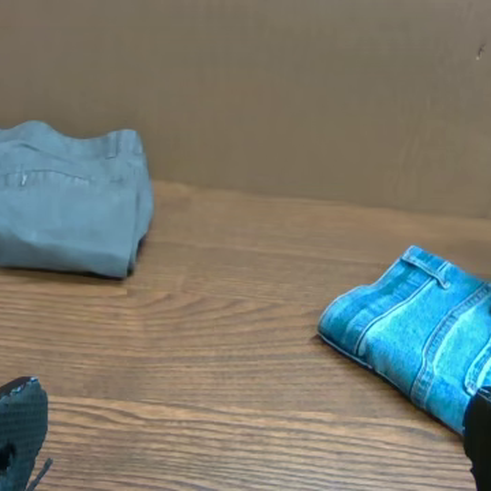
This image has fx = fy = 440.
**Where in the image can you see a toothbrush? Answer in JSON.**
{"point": null}

